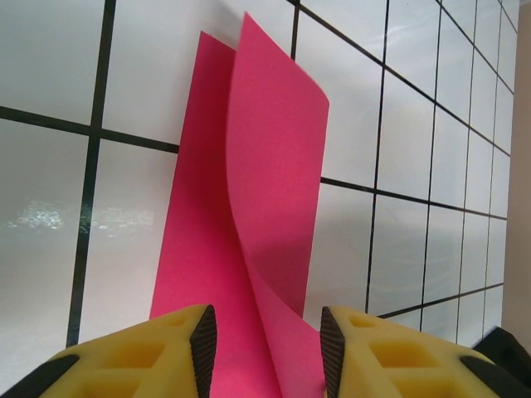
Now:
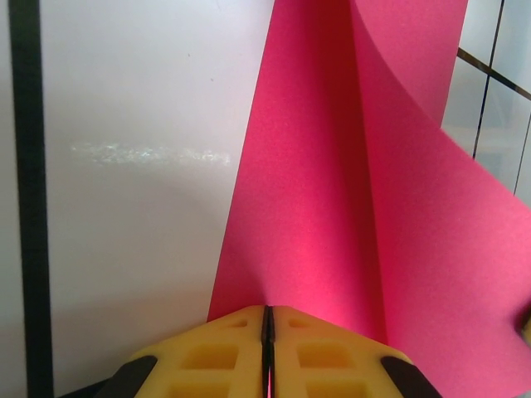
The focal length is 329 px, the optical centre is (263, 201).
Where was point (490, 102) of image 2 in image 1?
[381, 210]
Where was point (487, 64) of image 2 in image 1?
[371, 186]
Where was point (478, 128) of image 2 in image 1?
[371, 229]
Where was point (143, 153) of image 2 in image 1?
[130, 265]
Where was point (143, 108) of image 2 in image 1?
[132, 243]
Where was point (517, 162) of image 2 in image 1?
[421, 250]
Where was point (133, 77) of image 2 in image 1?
[128, 230]
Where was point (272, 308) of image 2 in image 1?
on the gripper
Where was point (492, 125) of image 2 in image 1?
[386, 226]
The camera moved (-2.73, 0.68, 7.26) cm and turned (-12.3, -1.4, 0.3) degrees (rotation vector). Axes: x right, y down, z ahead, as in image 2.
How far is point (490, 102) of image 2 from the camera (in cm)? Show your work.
In image 1: (381, 210)
Lens distortion: small
Corrected for the turn = (381, 210) rotated by (12.3, 1.4, -0.3) degrees = (392, 138)
Disparity in x = 392 - 490 = -98 px
Pixels from centre = 392 - 263 = 129 px
Depth = (focal length * move right - pixels from centre * move ahead) / disparity = (329 * (-2.73) - 129 * 7.26) / (-98) = (-898.17 - 936.54) / (-98) = -1834.71 / (-98) = 18.7 cm
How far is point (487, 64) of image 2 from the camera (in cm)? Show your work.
In image 1: (371, 186)
Lens distortion: small
Corrected for the turn = (371, 186) rotated by (12.3, 1.4, -0.3) degrees = (384, 112)
Disparity in x = 384 - 487 = -103 px
Pixels from centre = 384 - 263 = 121 px
Depth = (focal length * move right - pixels from centre * move ahead) / disparity = (329 * (-2.73) - 121 * 7.26) / (-103) = (-898.17 - 878.46) / (-103) = -1776.63 / (-103) = 17.2 cm
